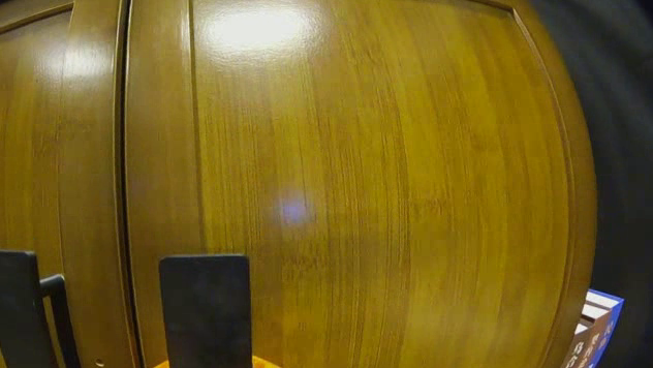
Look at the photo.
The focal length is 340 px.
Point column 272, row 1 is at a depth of 15 cm.
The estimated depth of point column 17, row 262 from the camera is 8 cm.
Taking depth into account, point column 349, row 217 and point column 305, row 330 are 6 cm apart.
